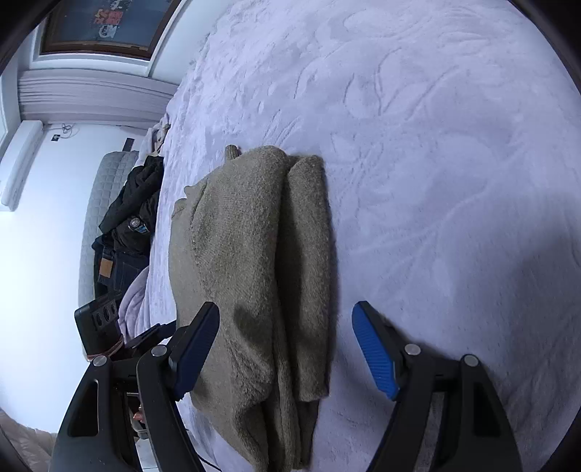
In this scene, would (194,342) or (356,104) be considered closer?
(194,342)

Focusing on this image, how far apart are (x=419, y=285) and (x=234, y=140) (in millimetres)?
236

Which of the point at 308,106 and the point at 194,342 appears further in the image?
the point at 308,106

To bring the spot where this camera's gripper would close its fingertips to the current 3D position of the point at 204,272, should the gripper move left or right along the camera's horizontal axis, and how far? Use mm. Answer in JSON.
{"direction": "left", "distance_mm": 66}

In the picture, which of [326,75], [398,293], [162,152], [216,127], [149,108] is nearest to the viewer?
[398,293]

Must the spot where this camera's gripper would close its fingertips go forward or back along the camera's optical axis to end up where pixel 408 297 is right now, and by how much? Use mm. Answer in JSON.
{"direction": "back", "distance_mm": 37}

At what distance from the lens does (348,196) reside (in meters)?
0.125

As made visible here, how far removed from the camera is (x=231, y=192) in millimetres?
164

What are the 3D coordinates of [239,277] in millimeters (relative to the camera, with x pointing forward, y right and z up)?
(147, -31, -20)

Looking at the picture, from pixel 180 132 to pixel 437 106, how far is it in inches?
26.39

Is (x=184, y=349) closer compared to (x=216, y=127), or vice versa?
(x=184, y=349)

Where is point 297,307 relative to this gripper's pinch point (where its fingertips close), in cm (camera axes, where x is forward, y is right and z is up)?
(0.5, 0.6, 0.0)

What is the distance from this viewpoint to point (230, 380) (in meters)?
0.143

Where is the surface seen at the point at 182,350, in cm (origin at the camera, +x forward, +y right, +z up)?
(7.5, -4.1, -4.1)

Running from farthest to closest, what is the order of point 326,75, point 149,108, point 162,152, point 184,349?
1. point 149,108
2. point 162,152
3. point 326,75
4. point 184,349

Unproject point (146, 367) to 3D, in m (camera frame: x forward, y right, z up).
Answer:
(0.062, -0.051, -0.044)

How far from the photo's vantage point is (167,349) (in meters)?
0.075

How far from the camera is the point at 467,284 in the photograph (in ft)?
0.227

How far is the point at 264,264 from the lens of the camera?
0.458 ft

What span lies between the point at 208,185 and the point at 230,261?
8.7cm

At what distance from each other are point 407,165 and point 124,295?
117.2 centimetres

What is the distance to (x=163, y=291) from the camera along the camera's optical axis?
22.38 inches

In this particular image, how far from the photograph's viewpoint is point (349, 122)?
118mm

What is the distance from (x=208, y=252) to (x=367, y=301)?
12.4 centimetres

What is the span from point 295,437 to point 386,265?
5.42 inches

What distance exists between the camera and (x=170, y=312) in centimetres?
49.7

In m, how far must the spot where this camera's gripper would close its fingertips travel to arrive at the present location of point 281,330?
0.019
